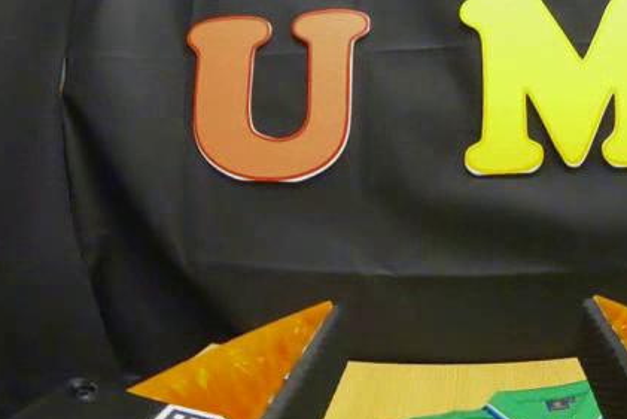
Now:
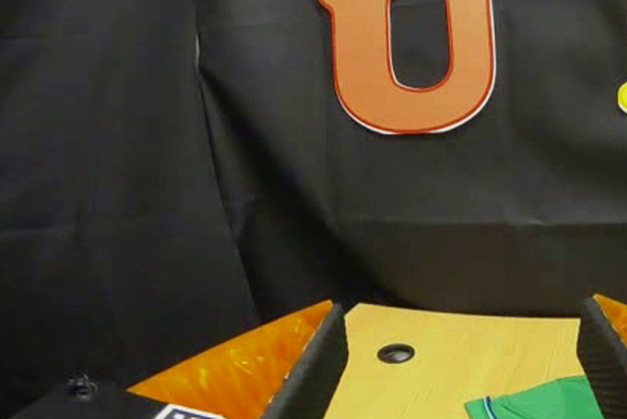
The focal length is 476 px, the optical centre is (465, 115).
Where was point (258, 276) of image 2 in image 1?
[109, 310]
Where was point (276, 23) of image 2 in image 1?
[143, 58]
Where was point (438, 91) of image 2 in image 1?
[293, 142]
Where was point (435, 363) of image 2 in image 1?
hidden
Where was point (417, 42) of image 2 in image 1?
[277, 92]
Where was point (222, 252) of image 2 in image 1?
[77, 287]
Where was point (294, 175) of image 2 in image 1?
[147, 213]
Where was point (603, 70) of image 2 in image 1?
[452, 132]
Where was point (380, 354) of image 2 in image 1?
hidden
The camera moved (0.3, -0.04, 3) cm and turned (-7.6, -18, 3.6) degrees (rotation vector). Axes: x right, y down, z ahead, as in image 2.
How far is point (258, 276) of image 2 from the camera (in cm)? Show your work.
In image 1: (109, 310)
Lens distortion: too large to triangulate
Depth ≈ 76.6 cm
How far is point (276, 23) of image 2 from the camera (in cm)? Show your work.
In image 1: (143, 58)
Lens distortion: too large to triangulate
Depth ≈ 74.6 cm
